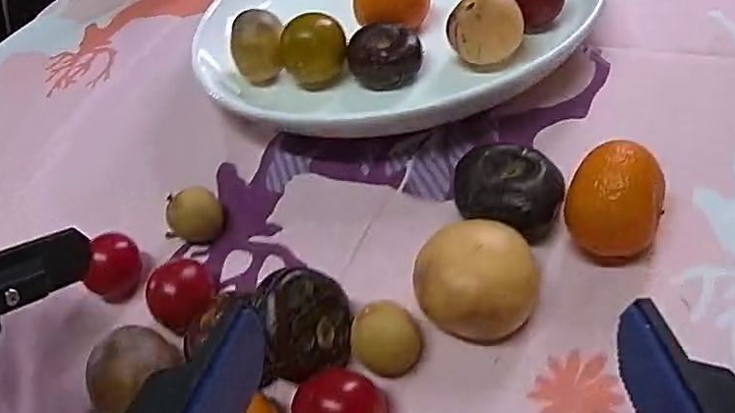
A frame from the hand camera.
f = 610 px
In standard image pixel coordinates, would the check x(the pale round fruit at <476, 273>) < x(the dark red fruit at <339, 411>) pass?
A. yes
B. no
B. no
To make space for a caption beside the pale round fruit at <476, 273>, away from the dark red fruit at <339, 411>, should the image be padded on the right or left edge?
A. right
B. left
A. right
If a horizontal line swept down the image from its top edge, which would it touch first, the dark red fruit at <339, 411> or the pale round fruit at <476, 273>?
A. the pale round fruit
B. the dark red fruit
A. the pale round fruit
